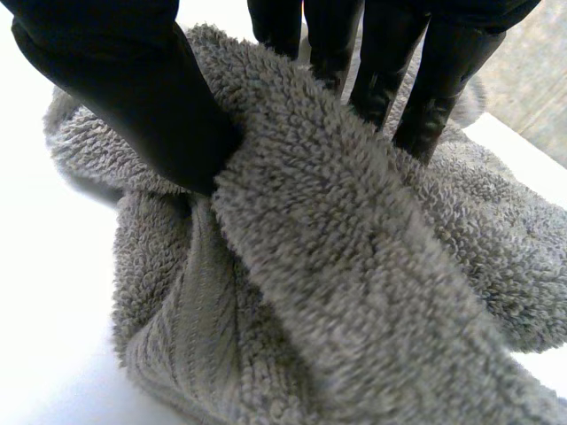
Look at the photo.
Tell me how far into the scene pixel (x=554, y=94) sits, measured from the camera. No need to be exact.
60 centimetres
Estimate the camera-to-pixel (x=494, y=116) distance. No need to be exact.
67 centimetres
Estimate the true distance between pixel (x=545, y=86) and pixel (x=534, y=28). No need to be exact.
10 centimetres
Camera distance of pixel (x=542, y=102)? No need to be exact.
61 centimetres
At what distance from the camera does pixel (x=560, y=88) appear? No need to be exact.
59 centimetres
